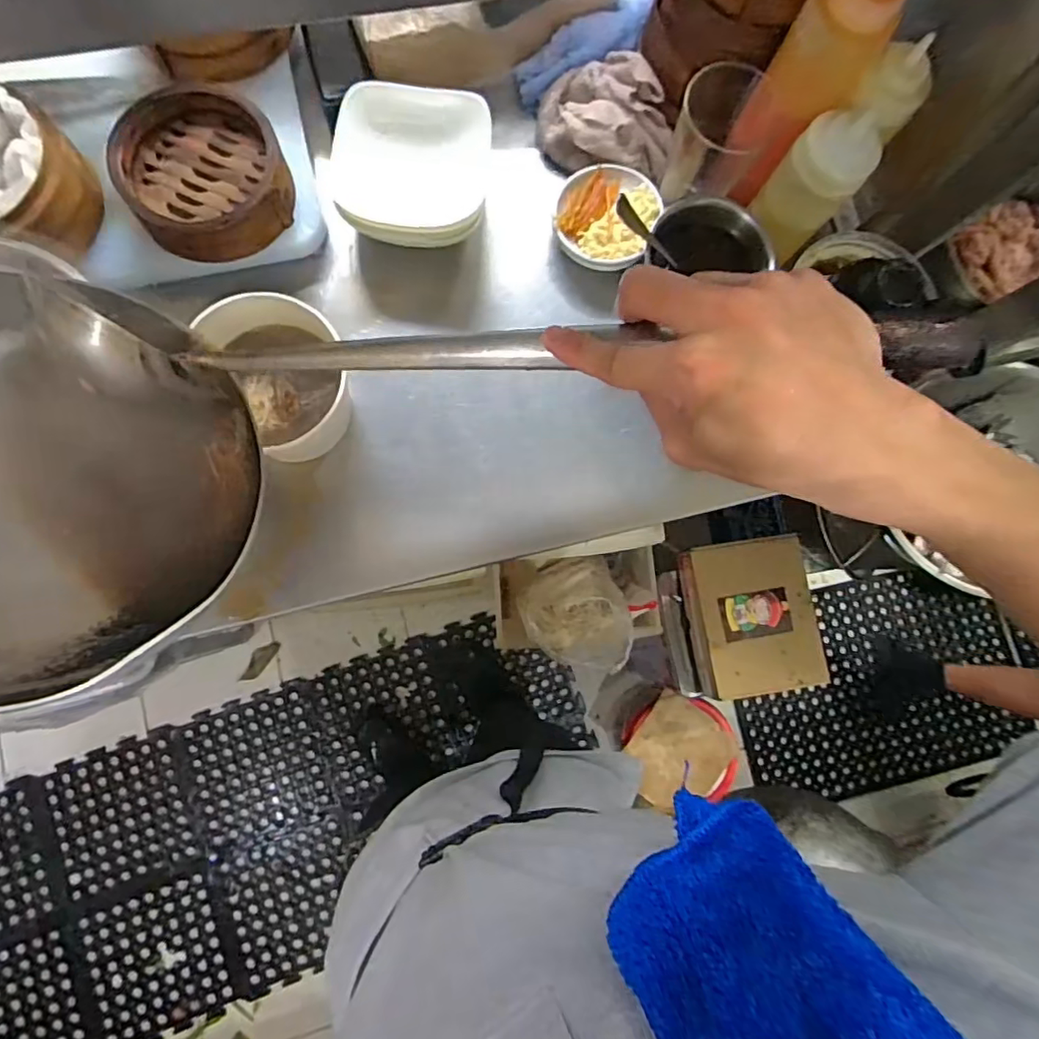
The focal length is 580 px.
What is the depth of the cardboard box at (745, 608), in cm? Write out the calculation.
Endpoints: (741, 541), (768, 695)
Actual span ≈ 28.5 cm
Span in pixels = √((768 - 741)² + (695 - 541)²) = 156 px
Depth = focal length × actual span / span in pixels = 580 × 28.5 / 156 = 106.0 cm
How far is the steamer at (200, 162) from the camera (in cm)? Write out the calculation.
Endpoints: (108, 173), (291, 174)
Actual span ≈ 17.2 cm
Span in pixels = √((291 - 108)² + (174 - 173)²) = 183 px
Depth = focal length × actual span / span in pixels = 580 × 17.2 / 183 = 54.5 cm
